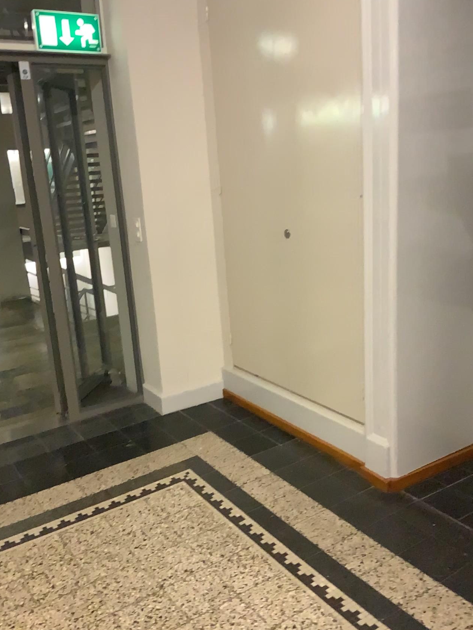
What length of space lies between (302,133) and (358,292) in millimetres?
819

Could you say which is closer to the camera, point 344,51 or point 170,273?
point 344,51

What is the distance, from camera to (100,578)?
2.28 meters

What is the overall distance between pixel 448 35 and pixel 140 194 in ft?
5.96

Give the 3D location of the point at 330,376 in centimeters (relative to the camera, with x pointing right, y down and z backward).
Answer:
(48, 31, -302)

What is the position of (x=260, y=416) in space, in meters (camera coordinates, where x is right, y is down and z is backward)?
(0.15, 0.61, -3.62)

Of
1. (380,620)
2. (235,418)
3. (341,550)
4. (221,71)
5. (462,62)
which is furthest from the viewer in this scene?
(235,418)

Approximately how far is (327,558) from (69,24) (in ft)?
9.87

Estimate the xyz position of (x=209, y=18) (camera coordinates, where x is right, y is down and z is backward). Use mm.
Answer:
(-150, -1676, -3343)

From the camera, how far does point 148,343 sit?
379 centimetres

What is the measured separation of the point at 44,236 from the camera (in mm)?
3519

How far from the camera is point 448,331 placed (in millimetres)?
2760

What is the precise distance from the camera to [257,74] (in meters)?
3.06

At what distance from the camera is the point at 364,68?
242cm

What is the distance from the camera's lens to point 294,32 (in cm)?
277

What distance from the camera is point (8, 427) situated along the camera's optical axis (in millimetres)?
3675

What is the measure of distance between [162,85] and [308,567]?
2.61 metres

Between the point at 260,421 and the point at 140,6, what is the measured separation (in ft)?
7.95

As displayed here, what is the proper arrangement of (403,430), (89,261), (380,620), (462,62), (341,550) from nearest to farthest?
(380,620) → (341,550) → (462,62) → (403,430) → (89,261)

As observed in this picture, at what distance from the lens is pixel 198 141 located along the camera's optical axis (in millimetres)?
3563

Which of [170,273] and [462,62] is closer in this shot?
[462,62]

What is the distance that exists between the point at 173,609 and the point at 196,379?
186 centimetres

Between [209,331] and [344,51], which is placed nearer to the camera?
[344,51]
